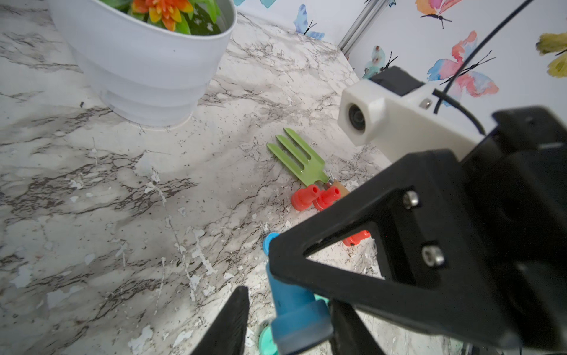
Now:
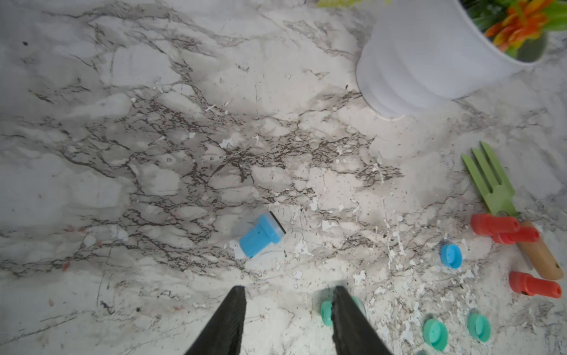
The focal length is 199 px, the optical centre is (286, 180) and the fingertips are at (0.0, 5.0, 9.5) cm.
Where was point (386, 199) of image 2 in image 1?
[174, 218]
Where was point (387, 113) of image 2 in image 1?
[158, 123]
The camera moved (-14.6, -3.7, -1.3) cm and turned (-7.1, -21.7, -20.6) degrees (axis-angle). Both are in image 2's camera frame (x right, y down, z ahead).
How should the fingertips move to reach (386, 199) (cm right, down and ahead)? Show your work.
Match in image 1: (174, 218)
Lens distortion: small
Corrected for the turn = (174, 218) rotated by (7.1, 21.7, 20.6) degrees = (257, 166)
Disparity in x = 257 - 386 = -129 px
Pixels from centre = 257 - 286 = -29 px
Depth = (focal length * move right - pixels from centre * move ahead) / disparity = (199 * (-14.6) - (-29) * (-1.3)) / (-129) = (-2905.4 - 37.7) / (-129) = -2943.1 / (-129) = 22.8 cm
Right of the camera ≈ 11.4 cm
Down from the camera ≈ 2.0 cm
From the fingertips = (right, down, depth) - fingertips = (11.4, 2.0, 22.8) - (0.0, 5.0, 9.5) = (11.4, -3.0, 13.3) cm
Would closing now pinch that exact spot? no
